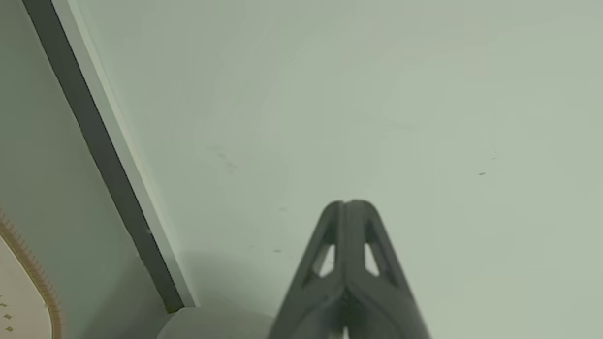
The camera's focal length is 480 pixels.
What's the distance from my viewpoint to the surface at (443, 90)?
25.7 in from the camera.
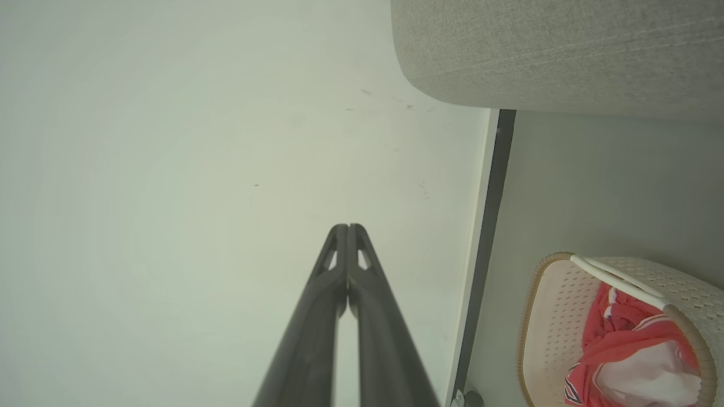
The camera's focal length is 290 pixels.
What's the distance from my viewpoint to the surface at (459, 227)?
32.6 in from the camera.
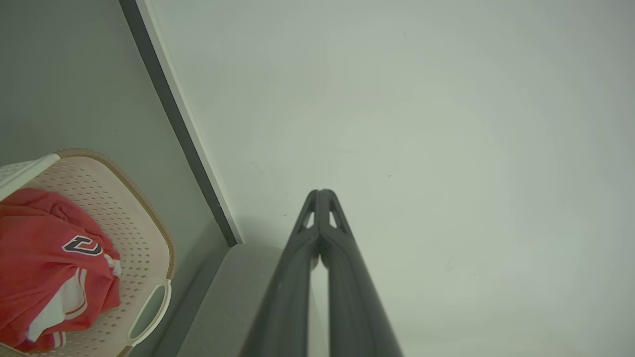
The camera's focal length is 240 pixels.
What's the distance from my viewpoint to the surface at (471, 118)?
22.7 in from the camera.
